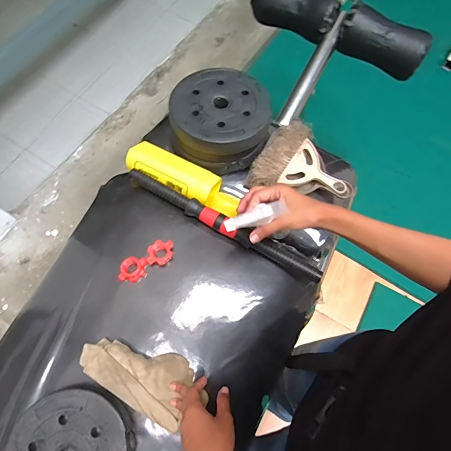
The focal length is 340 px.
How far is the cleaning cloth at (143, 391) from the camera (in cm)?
51.1
